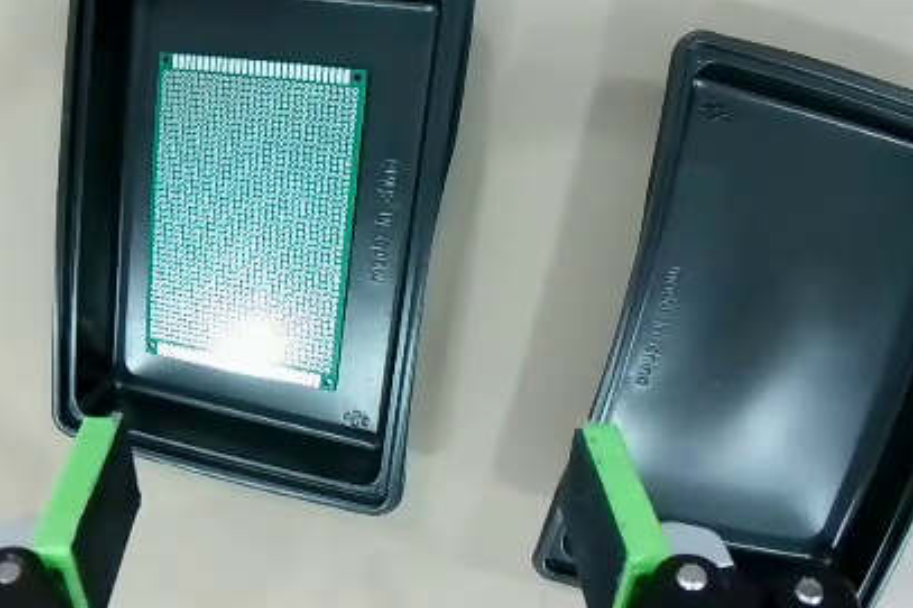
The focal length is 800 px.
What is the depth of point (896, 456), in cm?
23.8
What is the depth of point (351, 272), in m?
0.288
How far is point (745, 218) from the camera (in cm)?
25.1
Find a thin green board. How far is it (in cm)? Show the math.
Location: (256, 137)
Endpoints: (234, 370), (265, 60)
Size in the image = √((265 - 234)² + (370 - 60)²) = 312 px
True size ≈ 11.9 cm
Distance = focal length × true size / size in the image = 800 × 11.9 / 312 = 30.5 cm
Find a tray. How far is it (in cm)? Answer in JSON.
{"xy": [835, 212], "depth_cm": 24.2}
